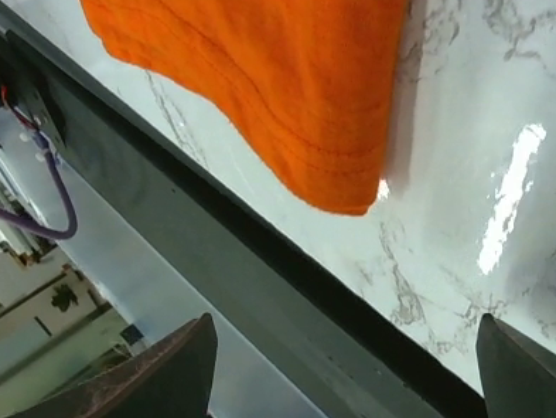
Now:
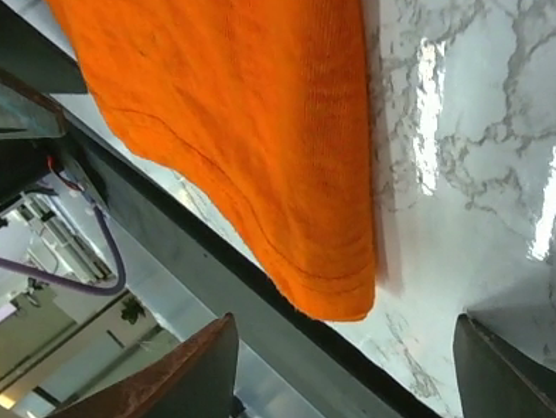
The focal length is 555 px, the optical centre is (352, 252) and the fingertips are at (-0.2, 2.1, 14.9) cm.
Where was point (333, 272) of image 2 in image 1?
[345, 145]
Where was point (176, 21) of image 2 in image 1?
out of view
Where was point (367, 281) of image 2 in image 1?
[374, 166]
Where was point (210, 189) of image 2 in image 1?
[205, 78]
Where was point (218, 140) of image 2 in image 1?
[228, 7]
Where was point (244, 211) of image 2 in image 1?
[244, 95]
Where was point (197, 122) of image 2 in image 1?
out of view
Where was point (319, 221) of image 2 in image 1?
[341, 77]
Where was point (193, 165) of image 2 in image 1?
[188, 51]
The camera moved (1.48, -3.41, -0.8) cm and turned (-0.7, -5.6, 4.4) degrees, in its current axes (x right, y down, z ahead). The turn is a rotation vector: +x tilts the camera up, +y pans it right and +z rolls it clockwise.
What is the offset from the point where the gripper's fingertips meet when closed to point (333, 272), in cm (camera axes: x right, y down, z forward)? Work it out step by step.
Match in image 1: (345, 145)
Lens distortion: small
With the camera's turn undone = (345, 145) rotated by (0.7, 5.6, -4.4) degrees = (391, 136)
Disparity in y = 136 − 272 = -136 px
Pixels from centre = 136 − 252 = -116 px
Depth = (focal length × move down − pixels from centre × move ahead) / disparity = (555 × (-3.41) − (-116) × (-0.8)) / (-136) = (-1892.55 − 92.8) / (-136) = -1985.35 / (-136) = 14.6 cm
Right of the camera = (x − centre x) × depth / focal length = (333 − 352) × 14.6 / 555 = -0.5 cm
Down from the camera = (y − centre y) × depth / focal length = (272 − 252) × 14.6 / 555 = 0.5 cm
Offset = (right, down, depth) − fingertips = (-0.5, 0.5, 14.6) − (-0.2, 2.1, 14.9) = (-0.3, -1.6, -0.3) cm
Between the fingers? maybe
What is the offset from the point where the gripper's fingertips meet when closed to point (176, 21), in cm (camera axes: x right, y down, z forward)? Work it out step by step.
Match in image 1: out of view, so can't triangulate
Estimated depth ≈ 13.9 cm
Right of the camera = (x − centre x) × depth / focal length = (176 − 352) × 13.9 / 555 = -4.4 cm
Down from the camera = (y − centre y) × depth / focal length = (21 − 252) × 13.9 / 555 = -5.8 cm
Offset = (right, down, depth) − fingertips = (-4.4, -5.8, 13.9) − (-0.2, 2.1, 14.9) = (-4.2, -7.9, -1.0) cm
Between the fingers? no
